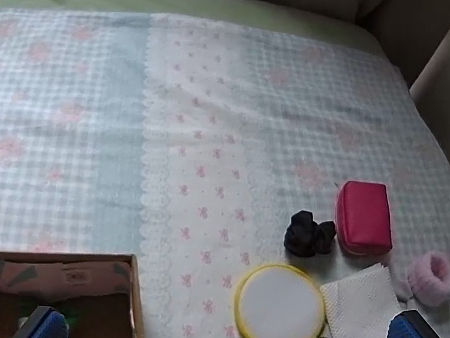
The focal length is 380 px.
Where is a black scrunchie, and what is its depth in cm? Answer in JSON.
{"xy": [308, 234], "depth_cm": 45.4}
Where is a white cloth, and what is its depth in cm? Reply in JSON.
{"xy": [359, 314], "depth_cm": 45.2}
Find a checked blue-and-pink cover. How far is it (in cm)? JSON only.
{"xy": [43, 134], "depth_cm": 49.7}
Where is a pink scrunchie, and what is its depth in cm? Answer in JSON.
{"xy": [432, 280], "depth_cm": 45.0}
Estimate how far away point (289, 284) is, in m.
0.450
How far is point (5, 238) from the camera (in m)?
0.415
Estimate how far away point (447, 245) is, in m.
0.539
